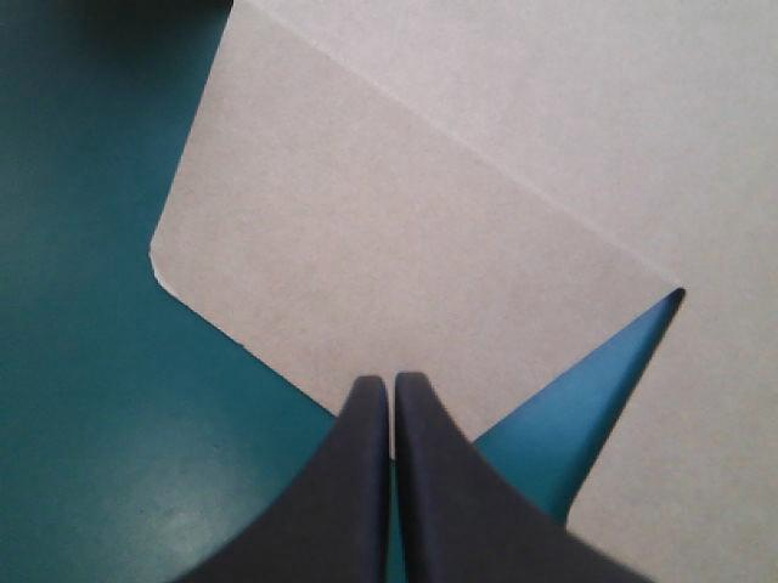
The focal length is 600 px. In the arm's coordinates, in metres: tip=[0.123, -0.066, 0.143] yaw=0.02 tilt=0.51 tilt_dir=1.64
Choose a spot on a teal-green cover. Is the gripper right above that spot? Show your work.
Teal-green cover: pixel (85, 424)
Going straight down, the gripper lands at: (396, 394)
Offset right in the picture ~ -0.096 m
Offset up in the picture ~ -0.006 m
Picture right, in the arm's axes = (cos(yaw), sin(yaw)) = (cos(0.02), sin(0.02)) = (1.000, 0.020)
Picture up, in the arm's axes = (-sin(yaw), cos(yaw)) = (-0.020, 1.000)
Move = offset right * picture right + offset up * picture up = -0.096 * (1.000, 0.020) + (-0.006) * (-0.020, 1.000) = (-0.096, -0.008) m
Target = tip + move = (0.123, -0.066) + (-0.096, -0.008) = (0.027, -0.074) m
Length of the move = sqrt((-0.096)**2 + (-0.008)**2) = 0.096 m
Lined up (within 0.02 m)? 0.096 >= 0.02, so no
